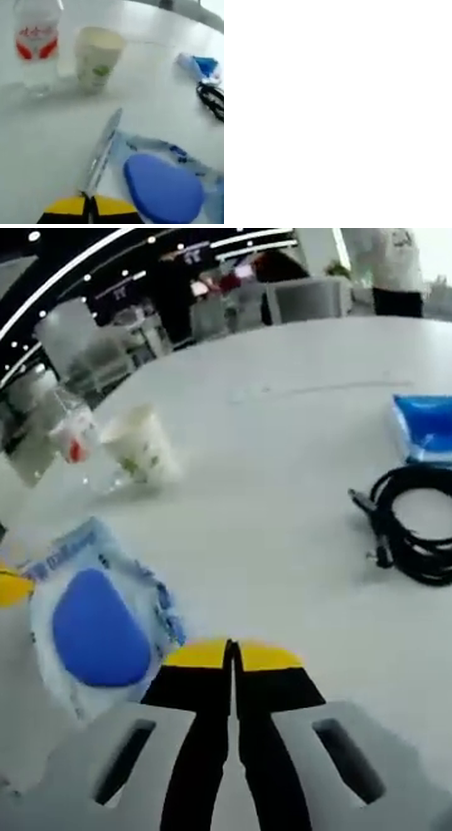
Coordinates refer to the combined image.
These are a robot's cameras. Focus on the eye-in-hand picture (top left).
1. Width across the paper cup near column 97, row 56, please. Tell me briefly.
I'd say 5.5 cm.
2. The paper cup near column 97, row 56 is how far from the camera? Tell me briefly.
19.2 cm from the camera.
3. Work out how far the blue packet near column 196, row 67 is from the camera's viewpoint. Tell me briefly.
About 32.5 cm.
